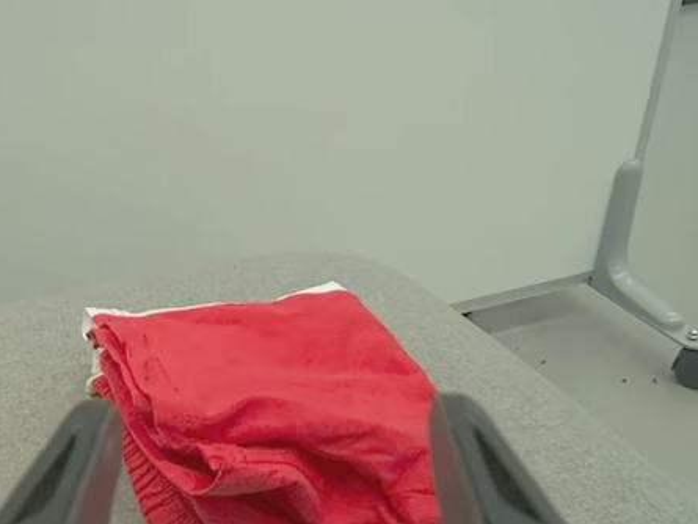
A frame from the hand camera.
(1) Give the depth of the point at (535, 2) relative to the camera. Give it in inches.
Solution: 36 inches
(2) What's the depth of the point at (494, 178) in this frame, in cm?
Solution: 100 centimeters
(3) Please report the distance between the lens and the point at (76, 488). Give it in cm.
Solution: 9 centimeters
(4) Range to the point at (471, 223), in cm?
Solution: 101 centimeters
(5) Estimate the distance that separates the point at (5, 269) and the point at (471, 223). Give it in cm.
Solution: 57 centimeters
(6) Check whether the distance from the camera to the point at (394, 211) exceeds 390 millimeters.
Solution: yes
